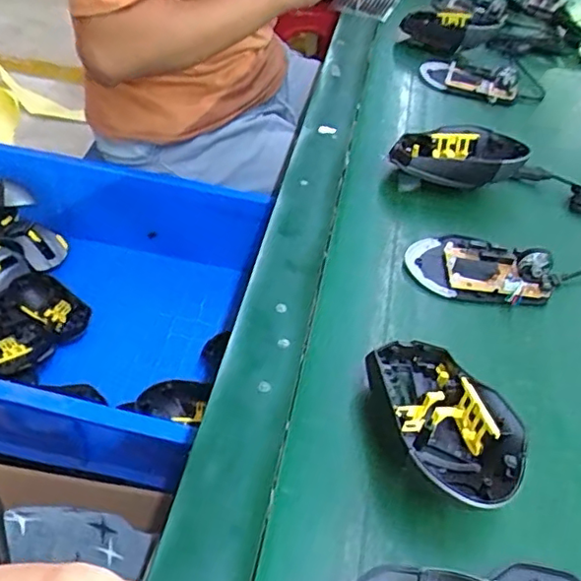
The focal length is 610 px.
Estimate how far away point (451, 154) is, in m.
0.530
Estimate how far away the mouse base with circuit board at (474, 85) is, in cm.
69.4
